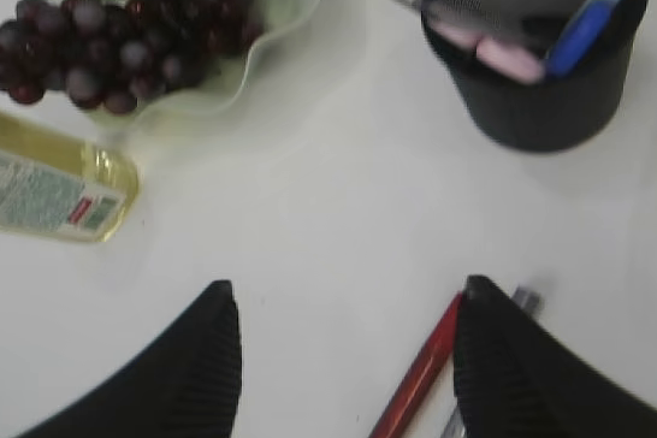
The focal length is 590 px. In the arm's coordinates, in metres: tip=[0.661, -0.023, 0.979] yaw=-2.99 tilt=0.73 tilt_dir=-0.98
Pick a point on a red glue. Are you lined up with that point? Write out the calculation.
Red glue: at (407, 398)
Going straight down, the gripper lands at: (472, 299)
Gap right in the picture ≈ -0.030 m
Gap up in the picture ≈ -0.047 m
Picture right, in the arm's axes = (cos(yaw), sin(yaw)) = (cos(-2.99), sin(-2.99)) = (-0.989, -0.151)
Picture up, in the arm's axes = (-sin(yaw), cos(yaw)) = (0.151, -0.989)
Move = gap right * picture right + gap up * picture up = -0.030 * (-0.989, -0.151) + (-0.047) * (0.151, -0.989) = (0.023, 0.051) m
Target = tip + move = (0.661, -0.023) + (0.023, 0.051) = (0.684, 0.028) m
Distance to move = sqrt(0.023^2 + 0.051^2) = 0.056 m
Lined up (within 0.02 m)? 0.056 >= 0.02, so no
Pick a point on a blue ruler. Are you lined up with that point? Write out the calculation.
Blue ruler: at (593, 19)
Going straight down, the gripper lands at: (472, 299)
Gap right in the picture ≈ 0.061 m
Gap up in the picture ≈ 0.097 m
Picture right, in the arm's axes = (cos(yaw), sin(yaw)) = (cos(-2.99), sin(-2.99)) = (-0.989, -0.151)
Picture up, in the arm's axes = (-sin(yaw), cos(yaw)) = (0.151, -0.989)
Move = gap right * picture right + gap up * picture up = 0.061 * (-0.989, -0.151) + 0.097 * (0.151, -0.989) = (-0.046, -0.105) m
Target = tip + move = (0.661, -0.023) + (-0.046, -0.105) = (0.615, -0.128) m
Distance to move = sqrt((-0.046)^2 + (-0.105)^2) = 0.115 m
Lined up (within 0.02 m)? 0.115 >= 0.02, so no
